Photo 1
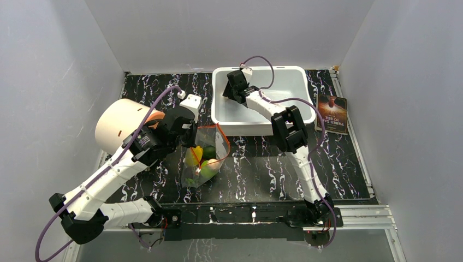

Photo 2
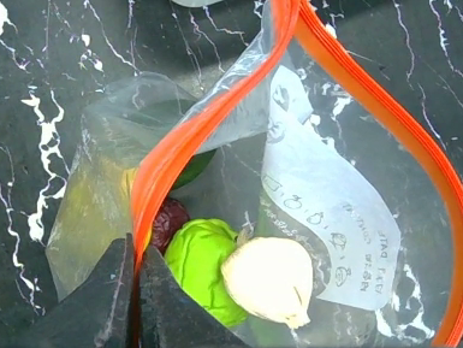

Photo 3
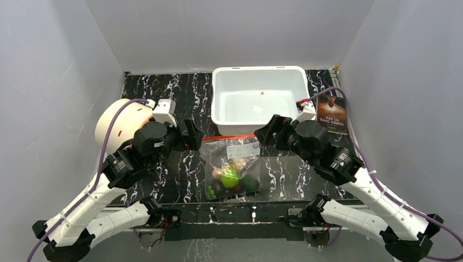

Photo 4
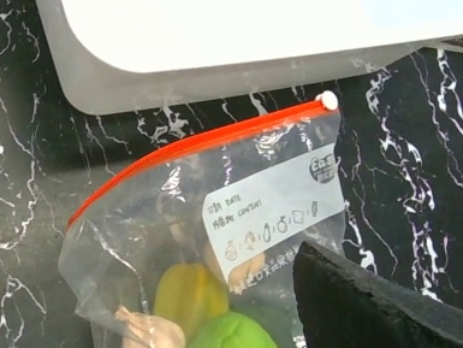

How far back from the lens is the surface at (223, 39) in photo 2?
400 mm

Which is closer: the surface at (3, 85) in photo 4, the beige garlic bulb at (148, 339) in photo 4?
the beige garlic bulb at (148, 339) in photo 4

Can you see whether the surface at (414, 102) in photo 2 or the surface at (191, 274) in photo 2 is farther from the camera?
the surface at (414, 102) in photo 2

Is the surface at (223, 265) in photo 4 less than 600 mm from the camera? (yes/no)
yes

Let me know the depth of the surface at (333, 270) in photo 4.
122 mm

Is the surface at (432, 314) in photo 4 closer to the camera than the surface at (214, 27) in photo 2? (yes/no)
yes

